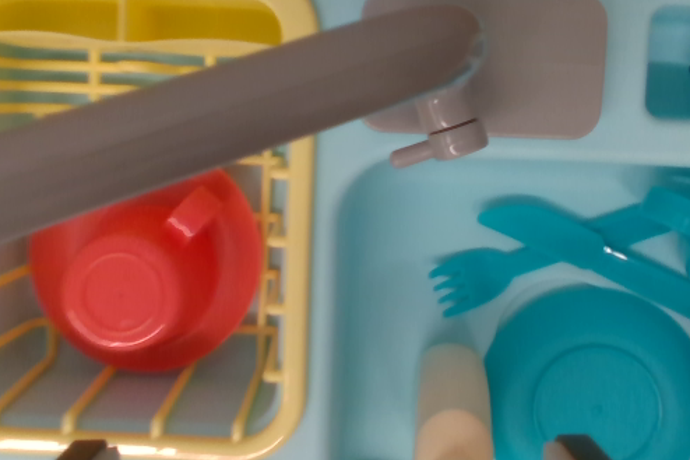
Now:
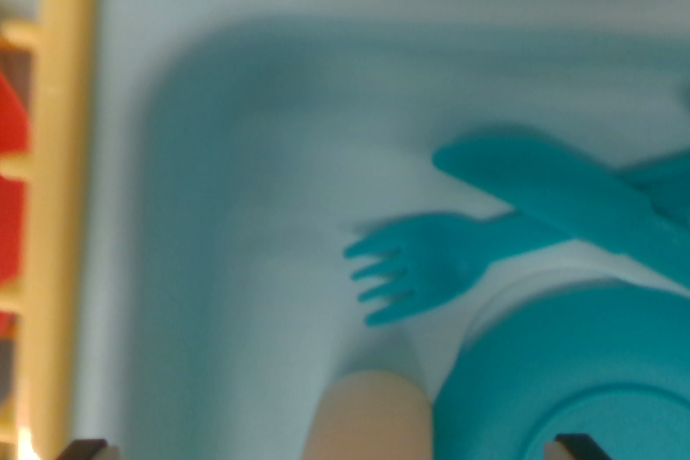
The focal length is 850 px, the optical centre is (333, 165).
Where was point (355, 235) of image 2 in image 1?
[434, 264]
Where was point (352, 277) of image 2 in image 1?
[434, 289]
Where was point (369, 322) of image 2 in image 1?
[444, 315]
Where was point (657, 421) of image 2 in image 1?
[612, 364]
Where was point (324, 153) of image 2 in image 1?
[413, 217]
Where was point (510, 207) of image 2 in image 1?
[523, 245]
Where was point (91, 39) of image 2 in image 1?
[315, 176]
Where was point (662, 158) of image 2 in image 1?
[609, 213]
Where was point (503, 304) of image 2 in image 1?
[521, 301]
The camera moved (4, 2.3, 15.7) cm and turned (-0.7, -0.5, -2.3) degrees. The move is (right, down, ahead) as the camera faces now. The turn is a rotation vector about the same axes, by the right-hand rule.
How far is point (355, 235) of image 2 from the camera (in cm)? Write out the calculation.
In image 1: (434, 264)
Lens distortion: small
Corrected for the turn = (434, 264) rotated by (0.7, 0.5, 2.3) degrees = (438, 258)
Disparity in x = 438 − 355 = 83 px
Pixels from centre = 438 − 333 = 105 px
Depth = (focal length × move right − pixels from centre × move ahead) / disparity = (850 × 4 − 105 × 15.7) / 83 = (3400 − 1648.5) / 83 = 1751.5 / 83 = 21.1 cm
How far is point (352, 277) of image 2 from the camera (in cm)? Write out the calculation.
In image 1: (434, 289)
Lens distortion: small
Corrected for the turn = (434, 289) rotated by (0.7, 0.5, 2.3) degrees = (436, 283)
Disparity in x = 436 − 352 = 84 px
Pixels from centre = 436 − 333 = 103 px
Depth = (focal length × move right − pixels from centre × move ahead) / disparity = (850 × 4 − 103 × 15.7) / 84 = (3400 − 1617.1) / 84 = 1782.9 / 84 = 21.2 cm
